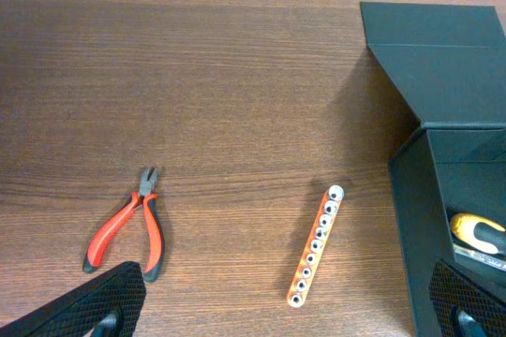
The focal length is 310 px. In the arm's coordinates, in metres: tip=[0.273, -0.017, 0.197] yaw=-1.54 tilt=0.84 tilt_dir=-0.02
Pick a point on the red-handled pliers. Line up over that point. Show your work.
Red-handled pliers: at (141, 197)
Going straight down, the gripper lands at: (274, 286)
Gap right in the image ~ -0.132 m
Gap up in the image ~ 0.079 m
Image right, in the arm's axes = (cos(yaw), sin(yaw)) = (cos(-1.54), sin(-1.54)) = (0.031, -1.000)
Image up, in the arm's axes = (-sin(yaw), cos(yaw)) = (1.000, 0.031)
Move = gap right * image right + gap up * image up = -0.132 * (0.031, -1.000) + 0.079 * (1.000, 0.031) = (0.075, 0.134) m
Target = tip + move = (0.273, -0.017) + (0.075, 0.134) = (0.348, 0.117) m
Distance to move = sqrt(0.075**2 + 0.134**2) = 0.154 m
Lined up before the move (within 0.02 m)? 0.154 >= 0.02, so no
